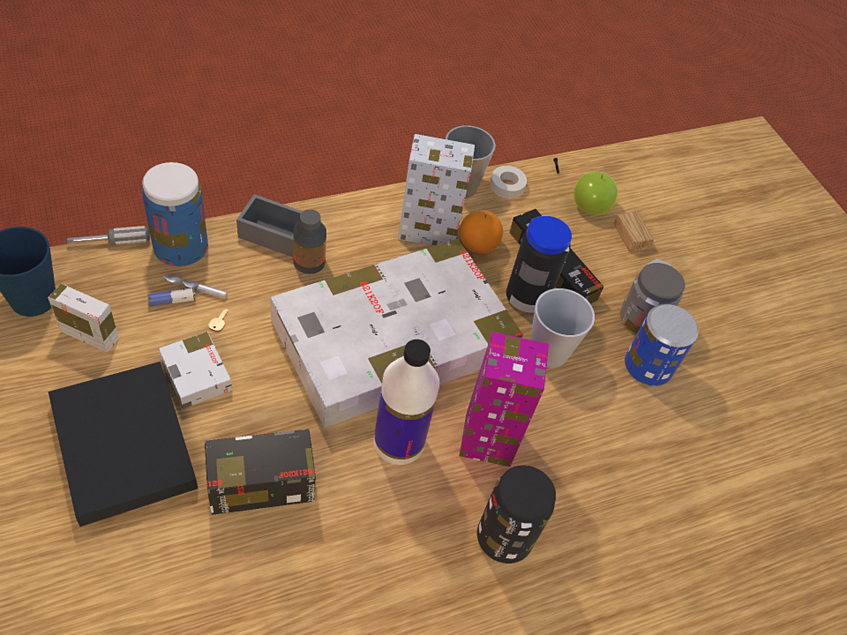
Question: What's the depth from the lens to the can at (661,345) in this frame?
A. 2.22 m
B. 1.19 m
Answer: B

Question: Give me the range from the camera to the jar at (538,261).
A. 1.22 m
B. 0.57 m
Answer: A

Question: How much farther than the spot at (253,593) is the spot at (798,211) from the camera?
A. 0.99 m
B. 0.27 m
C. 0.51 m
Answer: C

